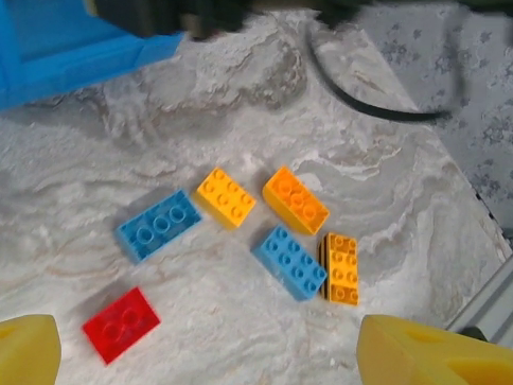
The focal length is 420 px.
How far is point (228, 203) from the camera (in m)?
0.35
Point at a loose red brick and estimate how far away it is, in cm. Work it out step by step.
Position in the image: (121, 325)
Opposite edges: (93, 346), (150, 305)
Size in the image = √((150 - 93)² + (346 - 305)²) = 70 px
Real size ≈ 4.6 cm
Distance = focal length · real size / size in the image = 420 · 4.6 / 70 = 27.6 cm
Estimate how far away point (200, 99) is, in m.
0.41
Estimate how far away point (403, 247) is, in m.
0.44
